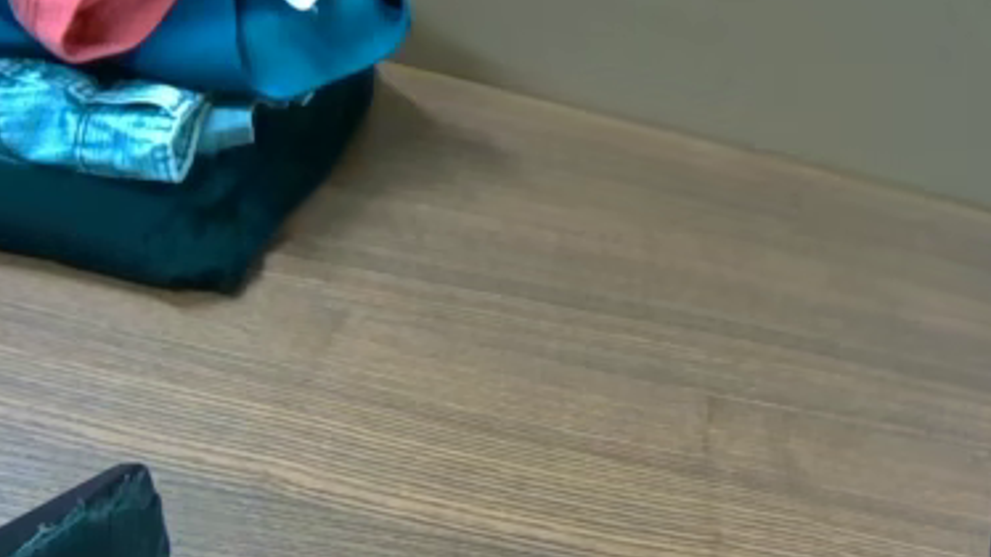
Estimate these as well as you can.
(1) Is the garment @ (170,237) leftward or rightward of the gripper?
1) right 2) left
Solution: 2)
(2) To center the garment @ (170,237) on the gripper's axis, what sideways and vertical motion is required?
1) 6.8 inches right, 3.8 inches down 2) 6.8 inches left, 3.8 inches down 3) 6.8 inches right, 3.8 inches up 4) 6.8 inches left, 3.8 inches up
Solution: 2)
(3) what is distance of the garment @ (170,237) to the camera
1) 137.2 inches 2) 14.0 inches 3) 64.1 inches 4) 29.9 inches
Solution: 2)
